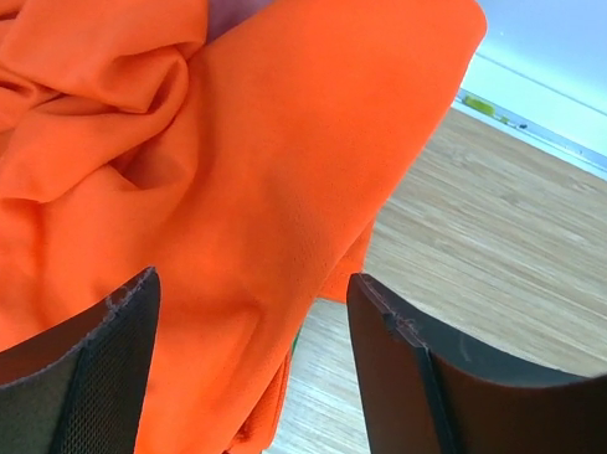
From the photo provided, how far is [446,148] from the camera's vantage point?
0.893 ft

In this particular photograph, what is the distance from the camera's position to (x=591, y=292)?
0.906 feet

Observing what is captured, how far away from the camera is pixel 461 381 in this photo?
7.0cm

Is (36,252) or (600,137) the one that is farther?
(600,137)

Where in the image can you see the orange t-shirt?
(242, 169)

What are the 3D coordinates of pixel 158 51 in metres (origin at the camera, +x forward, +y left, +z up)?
(0.191, 0.058, 0.071)

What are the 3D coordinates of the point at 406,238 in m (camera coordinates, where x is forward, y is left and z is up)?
(0.271, -0.056, -0.006)

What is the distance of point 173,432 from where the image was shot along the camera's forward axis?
0.19m

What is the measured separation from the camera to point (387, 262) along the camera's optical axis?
0.886 ft

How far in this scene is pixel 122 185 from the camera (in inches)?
7.64

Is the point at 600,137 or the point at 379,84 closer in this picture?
the point at 379,84

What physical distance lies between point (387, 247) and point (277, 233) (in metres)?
0.10

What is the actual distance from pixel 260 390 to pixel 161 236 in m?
0.07

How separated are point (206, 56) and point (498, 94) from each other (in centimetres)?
16.5

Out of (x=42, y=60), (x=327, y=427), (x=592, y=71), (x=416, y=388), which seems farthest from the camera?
(x=327, y=427)

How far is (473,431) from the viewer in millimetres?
66

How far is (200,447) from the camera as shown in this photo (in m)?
0.19
